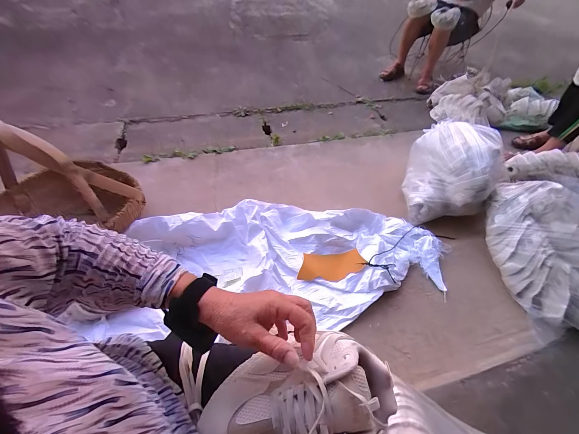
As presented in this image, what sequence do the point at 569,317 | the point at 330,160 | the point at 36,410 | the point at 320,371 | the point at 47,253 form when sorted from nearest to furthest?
the point at 36,410 → the point at 47,253 → the point at 320,371 → the point at 569,317 → the point at 330,160

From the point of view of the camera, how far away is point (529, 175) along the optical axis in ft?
4.174

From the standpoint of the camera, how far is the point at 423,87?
2035 millimetres

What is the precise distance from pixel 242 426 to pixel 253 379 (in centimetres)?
4.9

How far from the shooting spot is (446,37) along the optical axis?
5.966 feet

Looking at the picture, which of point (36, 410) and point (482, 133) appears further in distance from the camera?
point (482, 133)

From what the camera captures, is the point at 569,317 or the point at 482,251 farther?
the point at 482,251

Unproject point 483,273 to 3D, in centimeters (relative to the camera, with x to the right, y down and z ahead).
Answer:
(73.2, 21.4, 96.3)

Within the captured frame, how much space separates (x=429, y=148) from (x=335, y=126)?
0.669m

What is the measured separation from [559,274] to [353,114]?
132.8cm

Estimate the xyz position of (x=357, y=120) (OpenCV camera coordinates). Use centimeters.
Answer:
(45.2, -64.4, 169.3)

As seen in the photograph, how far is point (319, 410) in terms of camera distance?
0.288 meters

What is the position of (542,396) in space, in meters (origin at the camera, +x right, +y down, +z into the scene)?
(0.677, 0.480, 0.681)

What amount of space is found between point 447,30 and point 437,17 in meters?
0.123

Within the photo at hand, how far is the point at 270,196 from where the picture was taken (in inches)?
47.66

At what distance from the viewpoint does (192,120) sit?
5.277ft

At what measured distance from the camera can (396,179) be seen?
3.833 ft

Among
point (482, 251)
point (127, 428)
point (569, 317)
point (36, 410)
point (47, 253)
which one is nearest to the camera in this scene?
point (36, 410)

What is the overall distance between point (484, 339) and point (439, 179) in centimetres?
59.0

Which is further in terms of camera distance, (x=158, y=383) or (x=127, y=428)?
(x=158, y=383)

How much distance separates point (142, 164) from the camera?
48.68 inches

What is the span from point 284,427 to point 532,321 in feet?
3.117

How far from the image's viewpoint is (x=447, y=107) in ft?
5.515
